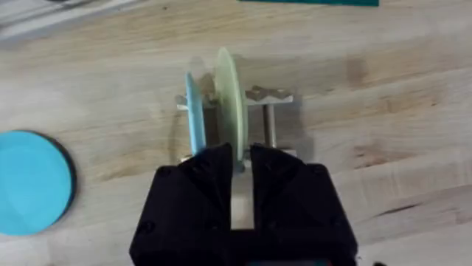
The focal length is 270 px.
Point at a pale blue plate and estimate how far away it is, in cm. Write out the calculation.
Location: (37, 182)
Edges: (36, 134), (36, 232)
Size in pixels = 232 - 134 = 98 px
True size ≈ 10.8 cm
Distance = focal length · true size / size in pixels = 270 · 10.8 / 98 = 29.8 cm
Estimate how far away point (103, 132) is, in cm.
30.3
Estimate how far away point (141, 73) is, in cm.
30.2
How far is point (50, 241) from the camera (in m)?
0.305
